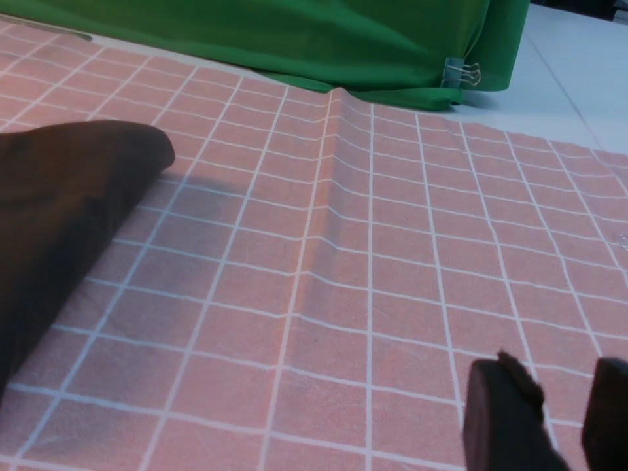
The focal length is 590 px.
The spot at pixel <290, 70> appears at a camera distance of 26.0 in.
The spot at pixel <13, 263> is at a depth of 11.3 in.
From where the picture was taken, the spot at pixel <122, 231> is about 15.5 in away.
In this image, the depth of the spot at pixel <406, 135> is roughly 23.2 in.
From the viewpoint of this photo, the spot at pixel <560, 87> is 31.4 in away.
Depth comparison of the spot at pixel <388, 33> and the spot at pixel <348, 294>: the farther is the spot at pixel <388, 33>.
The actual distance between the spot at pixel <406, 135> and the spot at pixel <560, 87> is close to 13.0 in.
